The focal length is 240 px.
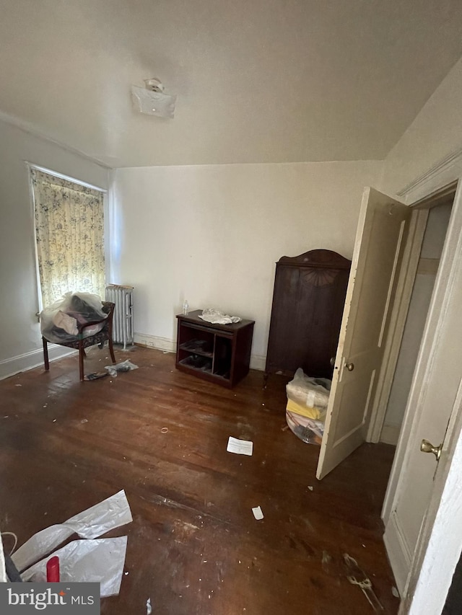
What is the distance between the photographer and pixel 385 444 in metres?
2.05

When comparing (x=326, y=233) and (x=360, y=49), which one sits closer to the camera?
(x=360, y=49)

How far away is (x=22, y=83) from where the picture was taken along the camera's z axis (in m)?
1.82

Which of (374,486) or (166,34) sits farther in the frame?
(374,486)

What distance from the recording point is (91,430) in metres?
1.97

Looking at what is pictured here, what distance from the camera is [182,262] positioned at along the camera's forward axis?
345 cm

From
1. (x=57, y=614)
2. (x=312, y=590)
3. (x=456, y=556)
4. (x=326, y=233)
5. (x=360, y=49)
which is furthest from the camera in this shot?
(x=326, y=233)

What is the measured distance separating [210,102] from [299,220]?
152 cm

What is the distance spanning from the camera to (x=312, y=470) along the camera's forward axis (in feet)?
5.73

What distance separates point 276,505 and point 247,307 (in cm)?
212

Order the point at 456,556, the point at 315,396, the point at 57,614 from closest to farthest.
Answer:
the point at 456,556, the point at 57,614, the point at 315,396

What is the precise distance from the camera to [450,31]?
3.72ft

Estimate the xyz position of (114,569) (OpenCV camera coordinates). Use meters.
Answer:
(-0.53, 1.20, 1.11)

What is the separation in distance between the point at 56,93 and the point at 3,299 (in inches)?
78.9

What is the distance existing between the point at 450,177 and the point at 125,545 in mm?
2437

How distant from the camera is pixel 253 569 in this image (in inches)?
45.6

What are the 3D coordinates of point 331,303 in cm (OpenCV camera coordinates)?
(104, -4, 250)

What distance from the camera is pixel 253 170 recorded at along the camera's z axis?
2.95 m

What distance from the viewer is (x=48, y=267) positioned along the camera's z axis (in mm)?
2943

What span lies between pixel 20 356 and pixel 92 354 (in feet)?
2.55

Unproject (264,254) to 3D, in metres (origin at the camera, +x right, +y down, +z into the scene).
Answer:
(0.42, -0.68, 3.06)

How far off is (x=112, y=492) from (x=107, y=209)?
3.57 meters
